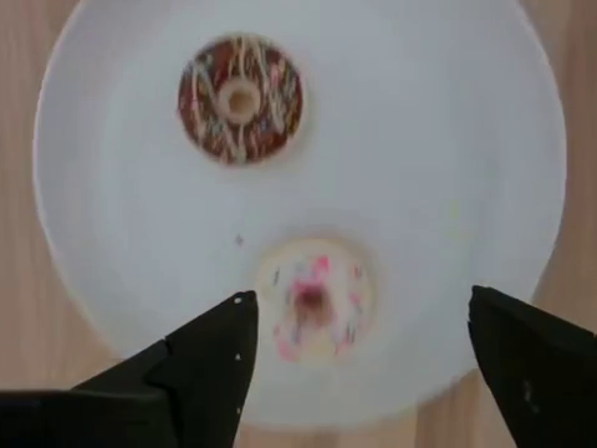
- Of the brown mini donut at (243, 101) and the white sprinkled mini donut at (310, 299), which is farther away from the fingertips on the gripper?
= brown mini donut
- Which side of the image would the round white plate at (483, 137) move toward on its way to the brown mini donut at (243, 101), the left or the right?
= left
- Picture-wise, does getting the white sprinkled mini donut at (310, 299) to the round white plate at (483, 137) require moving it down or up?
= up
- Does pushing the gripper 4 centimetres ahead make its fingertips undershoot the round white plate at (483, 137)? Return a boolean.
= True
